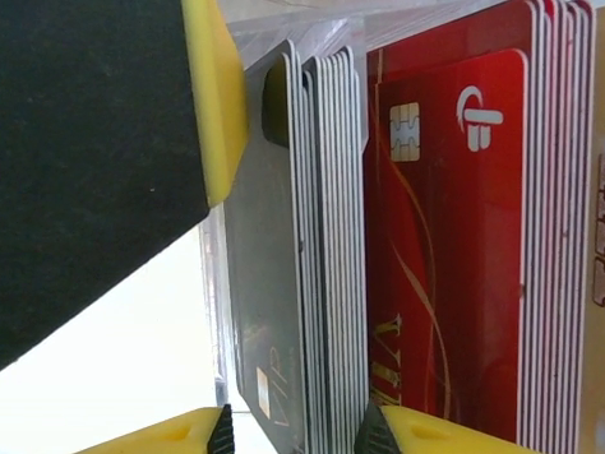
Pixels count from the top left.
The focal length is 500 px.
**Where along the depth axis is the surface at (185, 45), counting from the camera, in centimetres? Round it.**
7

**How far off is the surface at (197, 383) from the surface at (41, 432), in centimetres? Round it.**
6

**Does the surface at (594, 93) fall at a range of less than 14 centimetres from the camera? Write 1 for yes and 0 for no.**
1

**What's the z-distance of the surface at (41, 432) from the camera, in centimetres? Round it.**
16

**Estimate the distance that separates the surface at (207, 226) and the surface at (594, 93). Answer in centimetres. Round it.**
11

